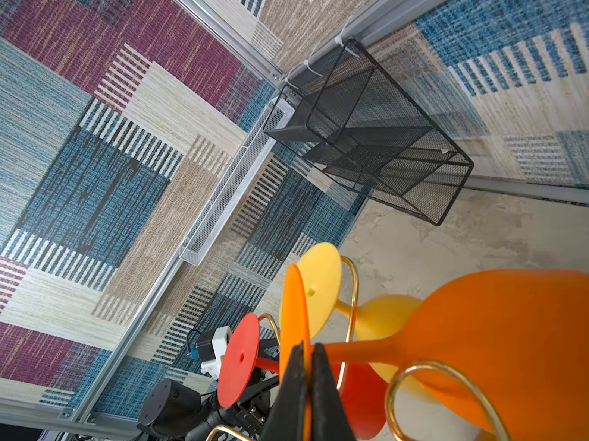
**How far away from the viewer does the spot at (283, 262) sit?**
roughly 83.1cm

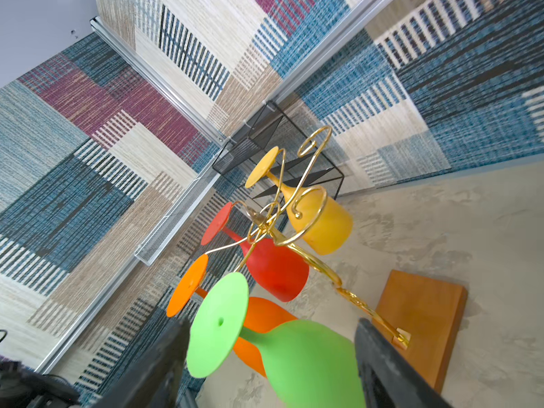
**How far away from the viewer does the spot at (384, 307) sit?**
roughly 42.3cm

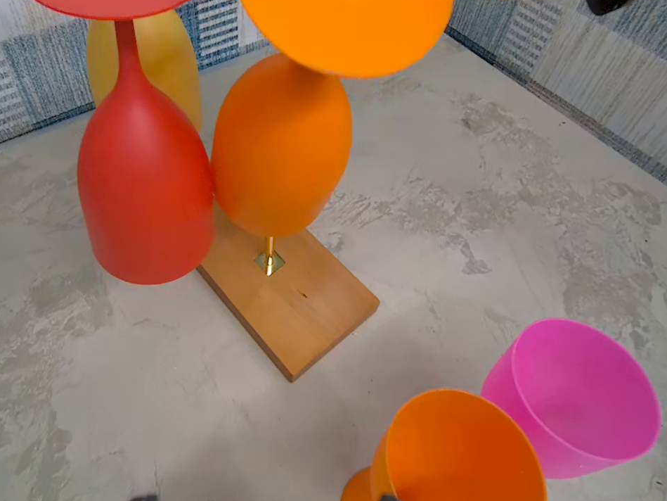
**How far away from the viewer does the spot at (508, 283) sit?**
roughly 56.0cm

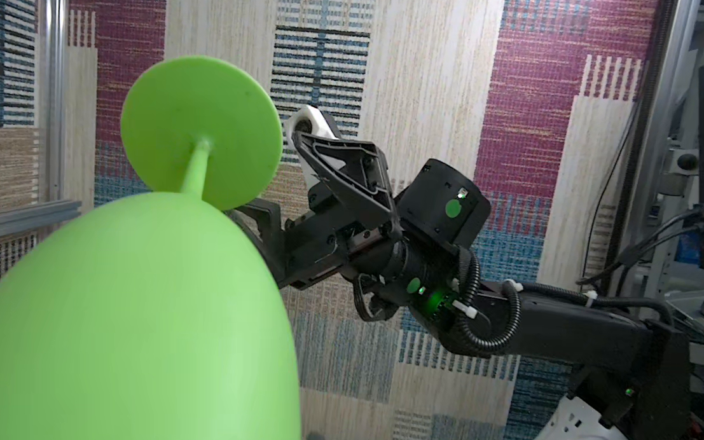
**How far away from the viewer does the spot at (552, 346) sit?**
roughly 44.5cm

